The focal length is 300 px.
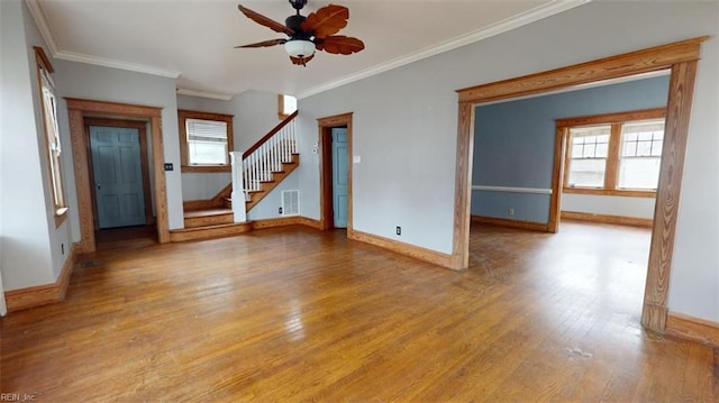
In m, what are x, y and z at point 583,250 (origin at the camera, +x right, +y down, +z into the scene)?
(3.47, 0.77, 4.67)

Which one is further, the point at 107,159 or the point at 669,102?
the point at 107,159

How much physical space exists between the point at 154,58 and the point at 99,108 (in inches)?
43.4

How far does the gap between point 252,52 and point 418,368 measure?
407 centimetres

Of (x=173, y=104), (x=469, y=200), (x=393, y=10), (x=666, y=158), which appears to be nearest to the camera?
(x=666, y=158)

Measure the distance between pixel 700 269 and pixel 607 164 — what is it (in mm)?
6073

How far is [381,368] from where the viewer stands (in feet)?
6.35

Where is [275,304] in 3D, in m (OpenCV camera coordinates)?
(-0.78, 0.96, 2.81)

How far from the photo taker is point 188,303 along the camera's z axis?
9.25 ft

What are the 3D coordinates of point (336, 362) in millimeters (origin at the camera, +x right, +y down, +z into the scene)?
(-152, 1063, 1997)

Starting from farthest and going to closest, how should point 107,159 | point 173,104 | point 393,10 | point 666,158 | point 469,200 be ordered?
1. point 107,159
2. point 173,104
3. point 469,200
4. point 393,10
5. point 666,158

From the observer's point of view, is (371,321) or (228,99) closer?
(371,321)

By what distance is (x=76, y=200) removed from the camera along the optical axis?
14.2ft

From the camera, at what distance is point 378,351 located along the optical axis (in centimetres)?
211

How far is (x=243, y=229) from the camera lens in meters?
5.89

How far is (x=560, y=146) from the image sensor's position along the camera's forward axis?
603cm

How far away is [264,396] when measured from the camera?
169 centimetres

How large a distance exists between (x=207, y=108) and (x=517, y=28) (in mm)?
6361

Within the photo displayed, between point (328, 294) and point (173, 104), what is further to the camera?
point (173, 104)

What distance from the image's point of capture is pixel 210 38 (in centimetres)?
356

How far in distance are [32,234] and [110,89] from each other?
104 inches

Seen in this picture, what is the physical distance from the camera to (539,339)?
2.27 meters

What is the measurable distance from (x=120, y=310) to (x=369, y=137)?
3.73 m
